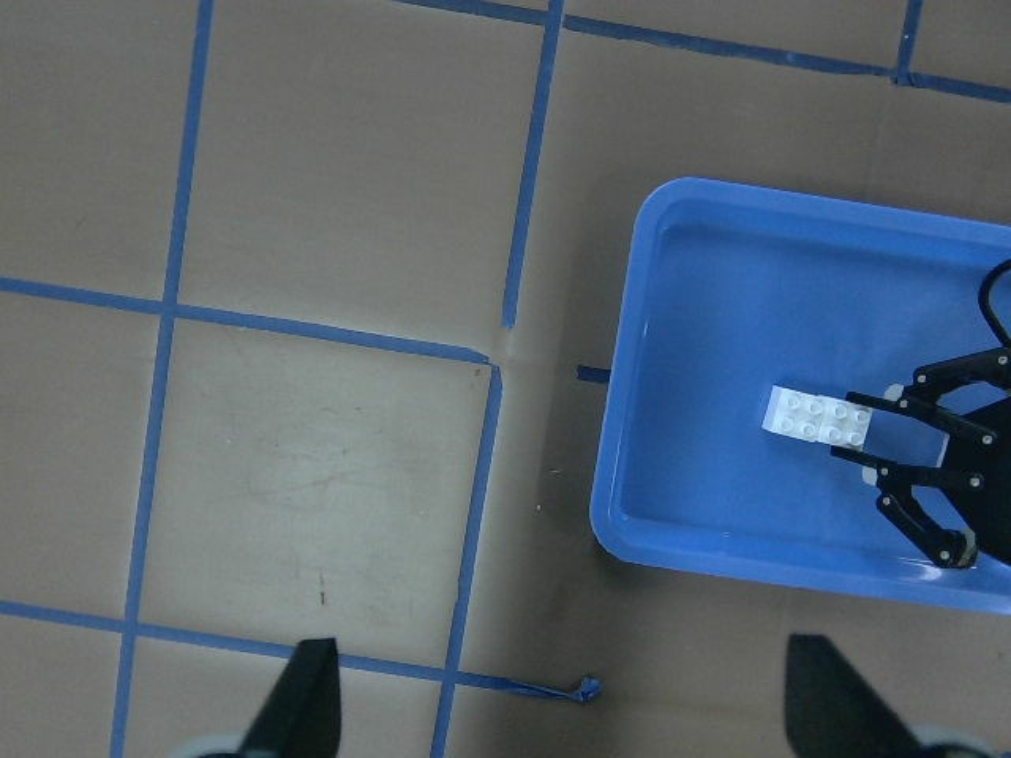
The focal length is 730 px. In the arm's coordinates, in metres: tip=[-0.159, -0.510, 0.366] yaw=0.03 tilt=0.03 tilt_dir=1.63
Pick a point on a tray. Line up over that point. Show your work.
Tray: at (760, 288)
Going straight down, the gripper lands at: (527, 421)
Gap right in the image ≈ 0.166 m
Gap up in the image ≈ 0.095 m
Image right, in the arm's axes = (cos(yaw), sin(yaw)) = (cos(0.03), sin(0.03)) = (1.000, 0.030)
Image up, in the arm's axes = (-sin(yaw), cos(yaw)) = (-0.030, 1.000)
Move = gap right * image right + gap up * image up = 0.166 * (1.000, 0.030) + 0.095 * (-0.030, 1.000) = (0.163, 0.100) m
Target = tip + move = (-0.159, -0.510) + (0.163, 0.100) = (0.004, -0.410) m
Length of the move = sqrt(0.163^2 + 0.100^2) = 0.191 m
Already lined up (within 0.02 m)? 0.191 >= 0.02, so no
